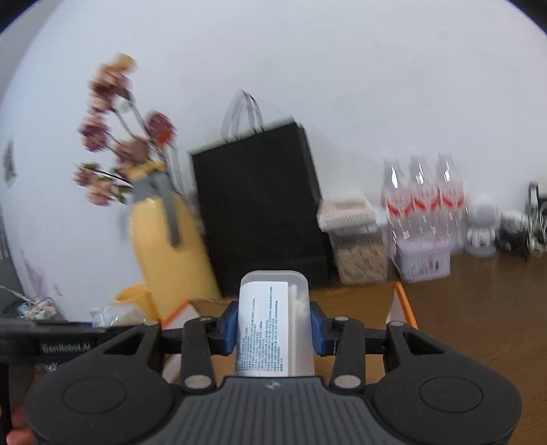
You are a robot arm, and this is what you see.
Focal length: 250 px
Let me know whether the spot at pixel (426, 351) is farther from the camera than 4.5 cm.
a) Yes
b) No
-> a
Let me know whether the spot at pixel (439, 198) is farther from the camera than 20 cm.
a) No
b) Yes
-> b
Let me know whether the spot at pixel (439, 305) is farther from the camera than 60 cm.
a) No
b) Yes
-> a
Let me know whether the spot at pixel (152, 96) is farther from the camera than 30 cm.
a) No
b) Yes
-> b
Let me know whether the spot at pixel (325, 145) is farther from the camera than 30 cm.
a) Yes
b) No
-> a
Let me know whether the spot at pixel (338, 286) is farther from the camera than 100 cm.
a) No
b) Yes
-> a
